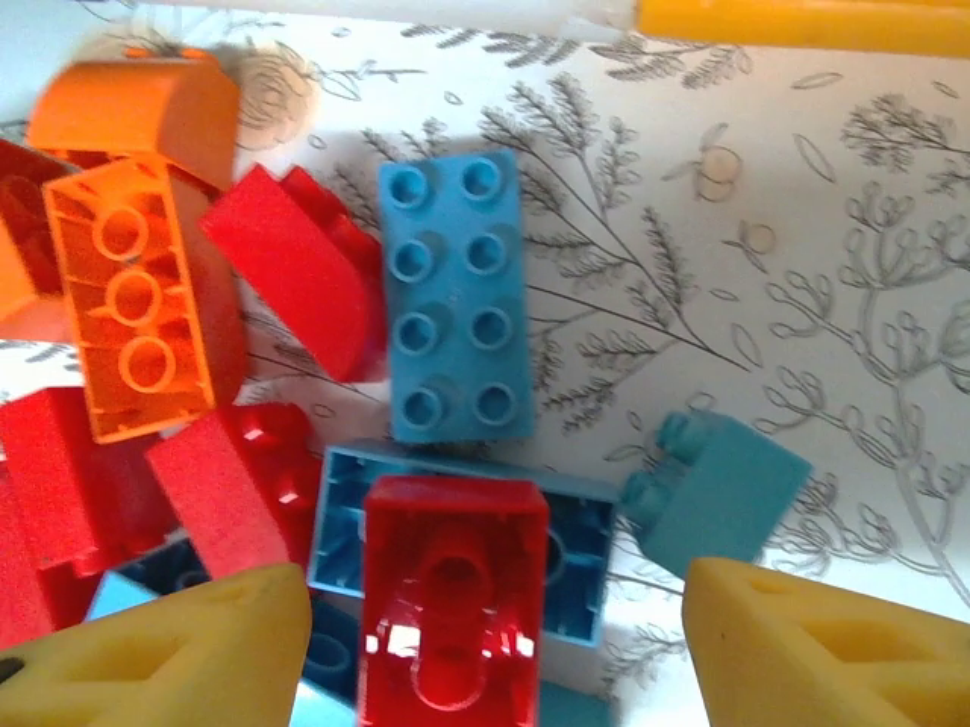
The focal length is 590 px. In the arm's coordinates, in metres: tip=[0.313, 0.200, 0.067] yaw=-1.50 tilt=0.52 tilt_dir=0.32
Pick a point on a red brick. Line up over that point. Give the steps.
Red brick: at (452, 599)
Going straight down, the gripper lands at: (503, 572)
Gap right in the picture ≈ -0.009 m
Gap up in the picture ≈ -0.004 m
Picture right, in the arm's axes = (cos(yaw), sin(yaw)) = (cos(-1.50), sin(-1.50)) = (0.071, -0.997)
Picture up, in the arm's axes = (-sin(yaw), cos(yaw)) = (0.997, 0.071)
Move = gap right × picture right + gap up × picture up = -0.009 × (0.071, -0.997) + (-0.004) × (0.997, 0.071) = (-0.005, 0.009) m
Goal = tip + move = (0.313, 0.200) + (-0.005, 0.009) = (0.308, 0.209) m
Distance to move = √((-0.005)² + 0.009²) = 0.010 m
Lined up already (within 0.02 m)? 0.010 < 0.02, so yes
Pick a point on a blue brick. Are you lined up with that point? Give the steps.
Blue brick: at (584, 530)
Going straight down, the gripper lands at: (503, 572)
Gap right in the picture ≈ 0.014 m
Gap up in the picture ≈ 0.002 m
Picture right, in the arm's axes = (cos(yaw), sin(yaw)) = (cos(-1.50), sin(-1.50)) = (0.071, -0.997)
Picture up, in the arm's axes = (-sin(yaw), cos(yaw)) = (0.997, 0.071)
Move = gap right × picture right + gap up × picture up = 0.014 × (0.071, -0.997) + 0.002 × (0.997, 0.071) = (0.003, -0.014) m
Goal = tip + move = (0.313, 0.200) + (0.003, -0.014) = (0.316, 0.186) m
Distance to move = √(0.003² + (-0.014)²) = 0.014 m
Lined up (within 0.02 m)? 0.014 < 0.02, so yes
